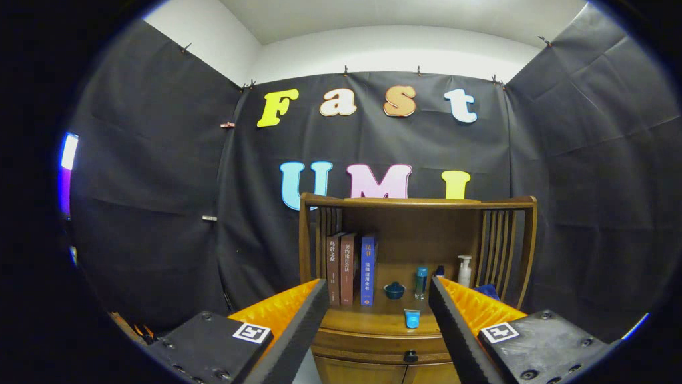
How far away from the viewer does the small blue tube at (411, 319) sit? approx. 456 mm
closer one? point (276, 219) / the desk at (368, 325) the desk at (368, 325)
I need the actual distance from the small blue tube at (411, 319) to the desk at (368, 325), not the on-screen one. approx. 117 mm
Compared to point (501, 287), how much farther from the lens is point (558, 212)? approx. 173 mm
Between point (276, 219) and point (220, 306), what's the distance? approx. 793 mm
